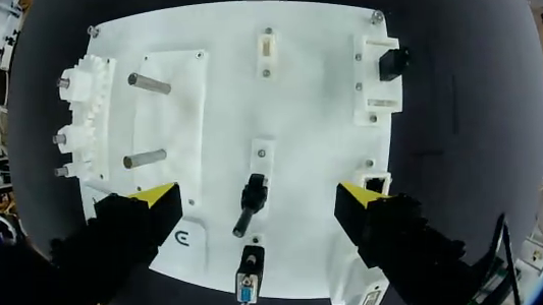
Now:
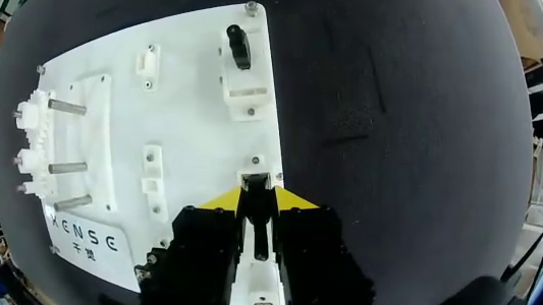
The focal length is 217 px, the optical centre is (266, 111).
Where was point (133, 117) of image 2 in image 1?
[241, 106]
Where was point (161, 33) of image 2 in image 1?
[278, 17]
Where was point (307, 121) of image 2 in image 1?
[407, 132]
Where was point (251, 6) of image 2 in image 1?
[378, 15]
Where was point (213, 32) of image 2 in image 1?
[338, 31]
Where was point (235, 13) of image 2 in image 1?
[360, 17]
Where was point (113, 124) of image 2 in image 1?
[210, 110]
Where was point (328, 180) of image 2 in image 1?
[412, 185]
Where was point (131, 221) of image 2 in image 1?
[216, 217]
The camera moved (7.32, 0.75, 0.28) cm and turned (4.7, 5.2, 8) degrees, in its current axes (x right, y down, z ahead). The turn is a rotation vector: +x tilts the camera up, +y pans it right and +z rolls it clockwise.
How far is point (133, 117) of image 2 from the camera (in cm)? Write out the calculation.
In image 1: (241, 106)
Lens distortion: too large to triangulate
Estimated depth: about 14.7 cm
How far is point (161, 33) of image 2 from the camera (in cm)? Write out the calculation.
In image 1: (278, 17)
Lens distortion: too large to triangulate
Estimated depth: about 15.6 cm
